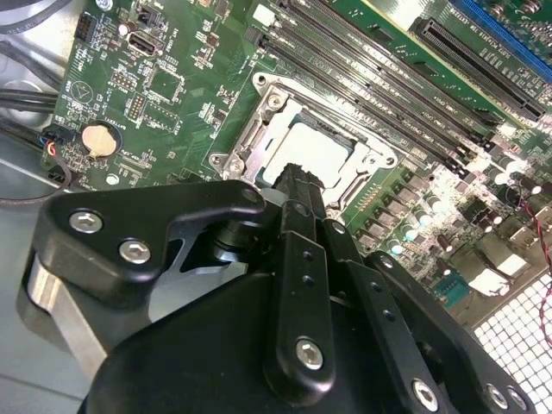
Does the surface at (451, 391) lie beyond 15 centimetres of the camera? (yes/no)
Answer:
No.
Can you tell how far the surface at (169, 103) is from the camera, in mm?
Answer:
About 198 millimetres.
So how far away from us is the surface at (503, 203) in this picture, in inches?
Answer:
About 9.1 inches.
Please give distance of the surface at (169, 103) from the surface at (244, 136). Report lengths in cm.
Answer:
About 4.7 centimetres.
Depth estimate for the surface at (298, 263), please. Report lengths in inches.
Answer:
About 3.4 inches.
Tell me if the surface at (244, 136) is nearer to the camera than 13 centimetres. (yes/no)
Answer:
No.
